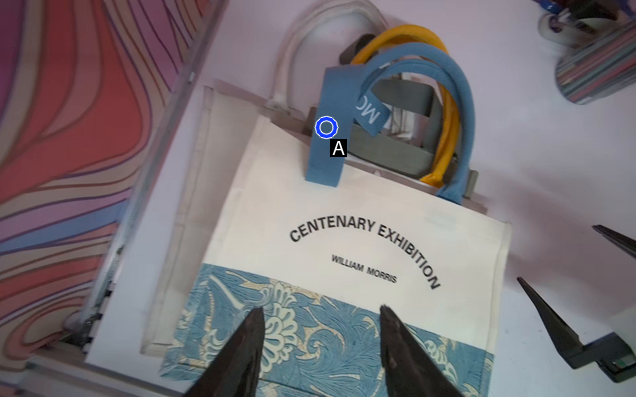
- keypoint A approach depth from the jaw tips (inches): 6.6
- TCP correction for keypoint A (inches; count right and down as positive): (0.3, -1.7)
